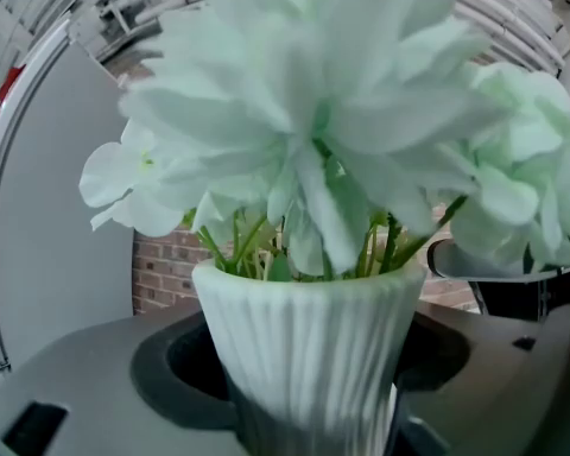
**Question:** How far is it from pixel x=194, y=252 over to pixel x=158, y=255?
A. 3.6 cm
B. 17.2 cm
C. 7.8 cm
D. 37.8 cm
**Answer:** B.

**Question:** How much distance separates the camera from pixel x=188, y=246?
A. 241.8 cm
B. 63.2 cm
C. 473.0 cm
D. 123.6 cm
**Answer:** B.

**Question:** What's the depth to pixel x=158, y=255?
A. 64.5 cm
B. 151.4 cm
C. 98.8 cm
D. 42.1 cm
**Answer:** A.

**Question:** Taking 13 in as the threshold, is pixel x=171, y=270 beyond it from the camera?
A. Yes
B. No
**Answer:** A.

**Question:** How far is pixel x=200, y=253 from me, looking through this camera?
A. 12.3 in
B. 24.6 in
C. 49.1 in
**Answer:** B.

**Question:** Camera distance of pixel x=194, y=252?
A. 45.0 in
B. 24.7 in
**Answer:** B.

